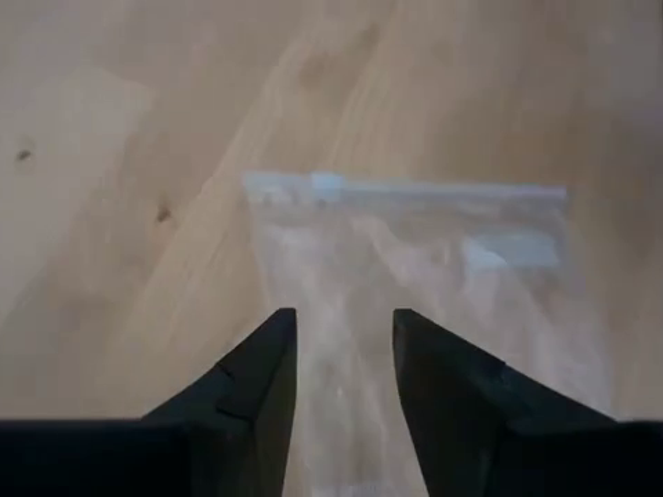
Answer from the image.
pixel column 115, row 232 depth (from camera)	20 cm
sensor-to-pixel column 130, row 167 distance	21 cm
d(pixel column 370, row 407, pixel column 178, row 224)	12 cm
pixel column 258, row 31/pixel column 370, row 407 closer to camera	pixel column 370, row 407
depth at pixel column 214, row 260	20 cm
